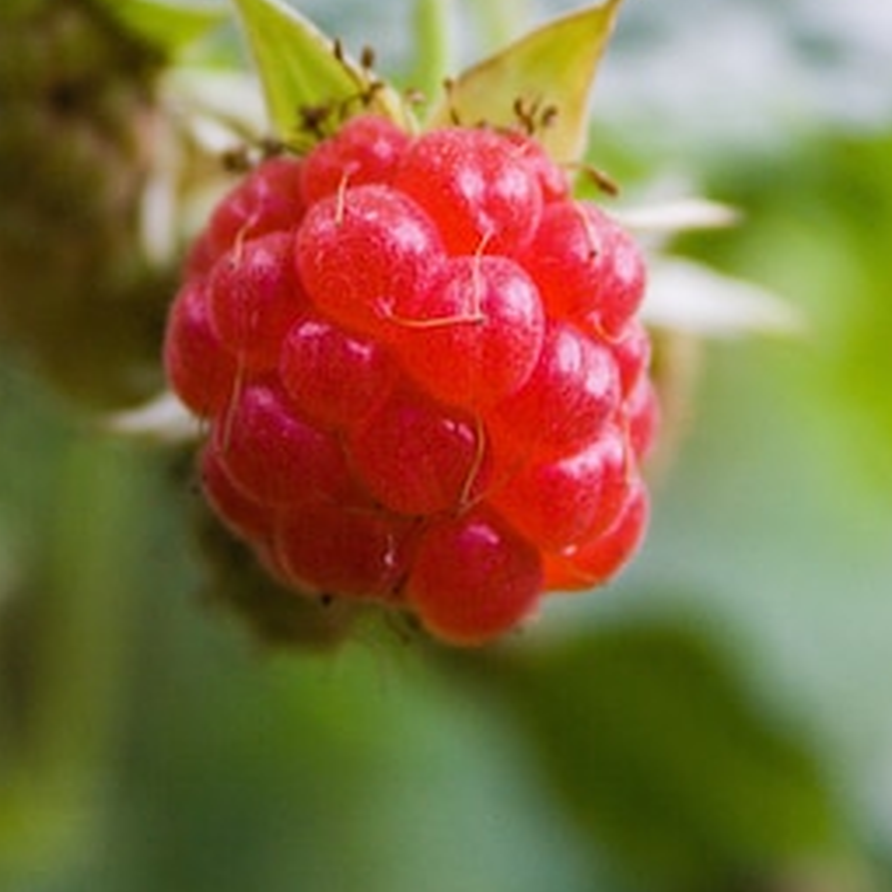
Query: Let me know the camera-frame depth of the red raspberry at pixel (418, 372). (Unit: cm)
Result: I'd say 13.9 centimetres.
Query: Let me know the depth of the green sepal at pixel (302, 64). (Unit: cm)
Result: I'd say 15.0 centimetres.
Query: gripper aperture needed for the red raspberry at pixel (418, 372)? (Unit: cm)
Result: It measures about 1.7 centimetres.
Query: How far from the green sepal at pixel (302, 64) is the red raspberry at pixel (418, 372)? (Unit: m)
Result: About 0.015 metres, straight-line.
